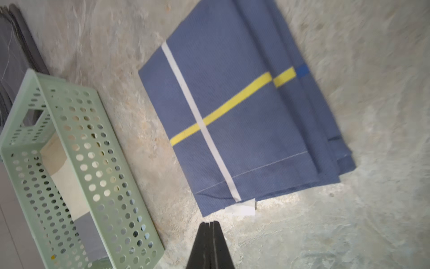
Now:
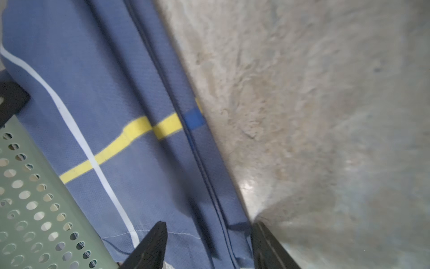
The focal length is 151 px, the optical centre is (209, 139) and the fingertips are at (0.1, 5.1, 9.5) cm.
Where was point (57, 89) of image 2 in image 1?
[184, 71]
